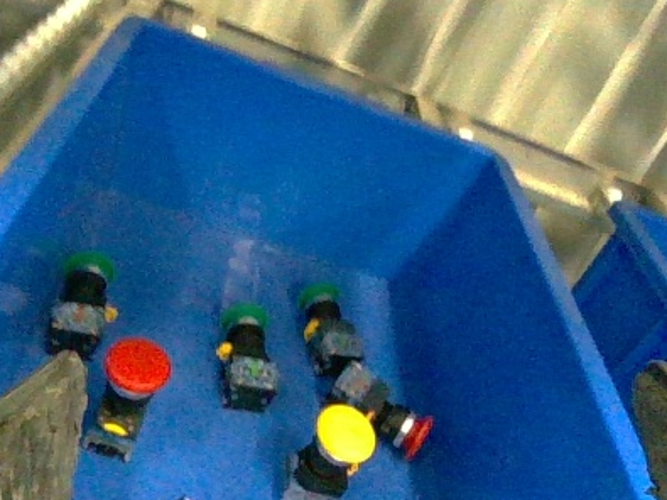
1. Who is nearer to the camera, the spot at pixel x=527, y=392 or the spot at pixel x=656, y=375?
spot at pixel x=656, y=375
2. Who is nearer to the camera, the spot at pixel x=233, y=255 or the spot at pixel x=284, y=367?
spot at pixel x=284, y=367
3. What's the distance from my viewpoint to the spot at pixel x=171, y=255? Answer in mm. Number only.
589
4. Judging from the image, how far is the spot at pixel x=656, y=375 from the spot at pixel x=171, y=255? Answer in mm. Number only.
524
